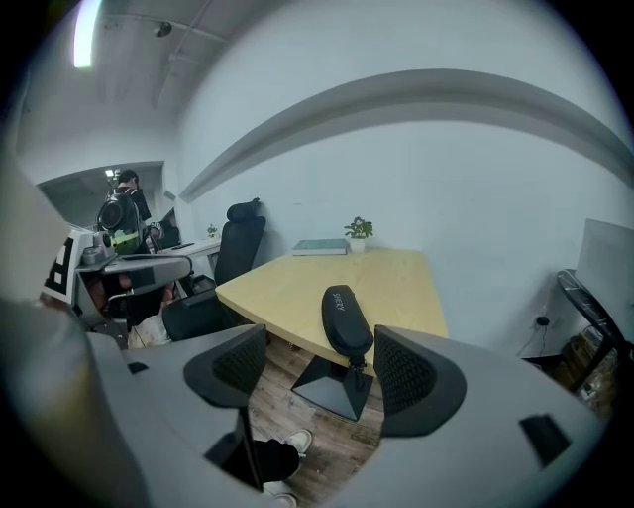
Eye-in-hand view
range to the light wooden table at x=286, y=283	45 cm
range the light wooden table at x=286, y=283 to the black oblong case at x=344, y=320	27 cm
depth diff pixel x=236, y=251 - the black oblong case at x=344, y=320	80 cm
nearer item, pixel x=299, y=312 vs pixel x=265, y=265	pixel x=299, y=312
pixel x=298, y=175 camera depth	84 cm
